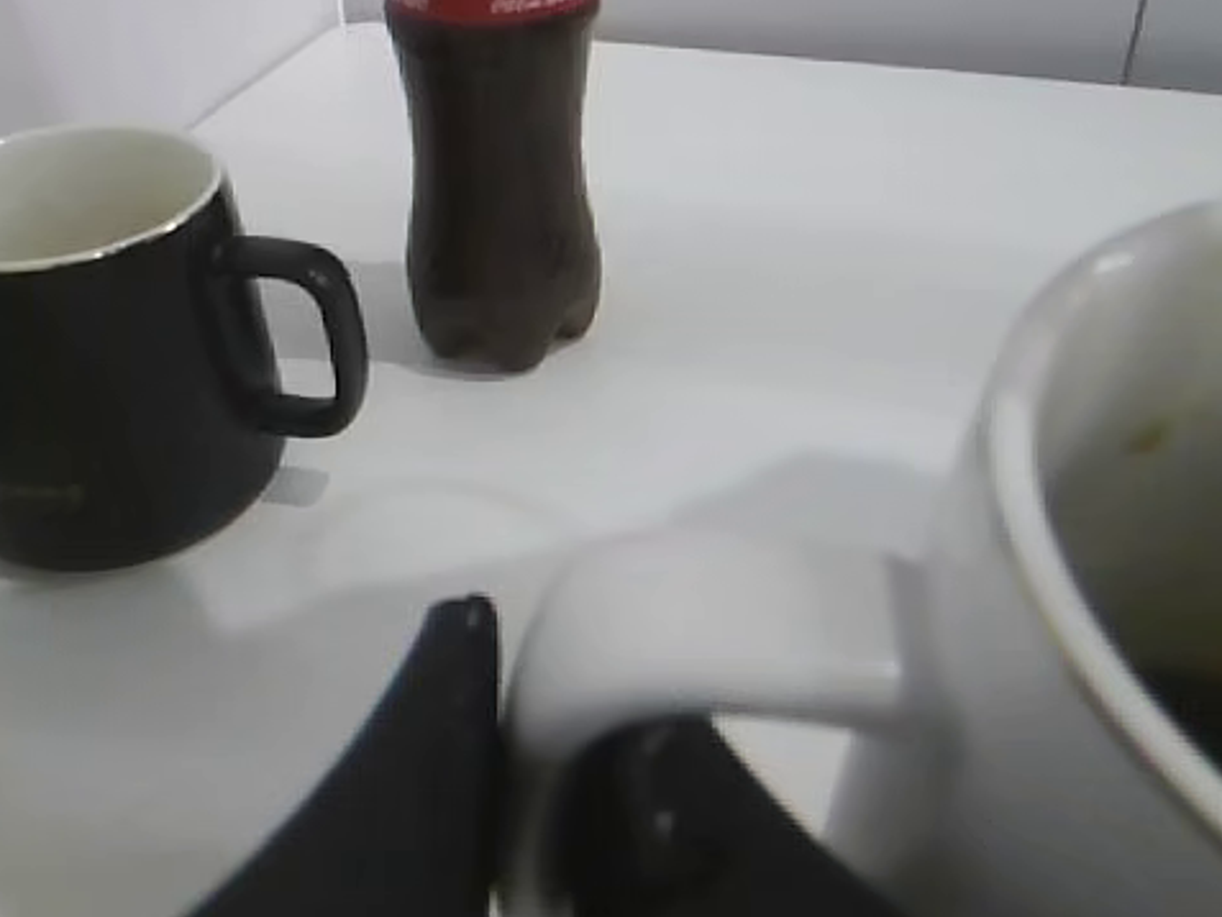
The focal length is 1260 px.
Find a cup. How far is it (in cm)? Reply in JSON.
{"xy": [75, 265], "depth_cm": 28.4}
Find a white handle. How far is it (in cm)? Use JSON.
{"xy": [672, 623], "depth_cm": 8.9}
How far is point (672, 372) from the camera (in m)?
0.394
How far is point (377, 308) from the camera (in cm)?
43.3
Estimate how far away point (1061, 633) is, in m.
0.073
